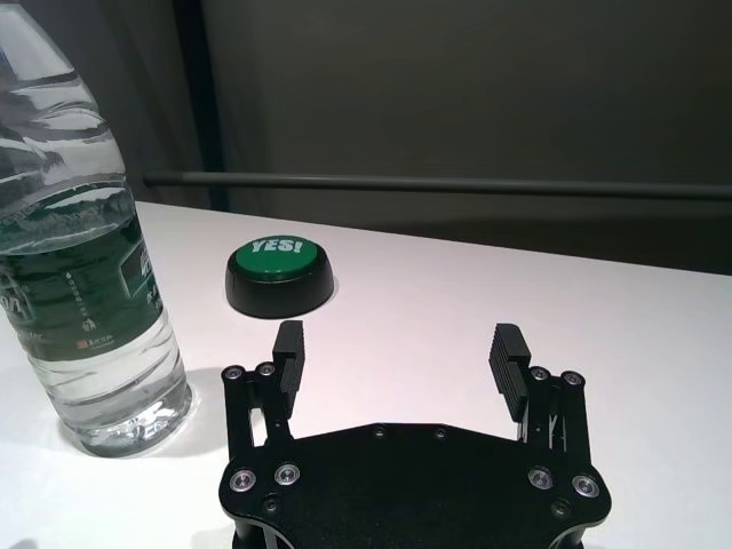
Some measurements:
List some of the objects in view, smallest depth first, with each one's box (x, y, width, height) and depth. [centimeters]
1. clear plastic water bottle: [0, 2, 191, 454]; 18.5 cm
2. green black push button: [225, 236, 109, 82]; 33.5 cm
3. black metal rod: [144, 172, 588, 29]; 65.8 cm

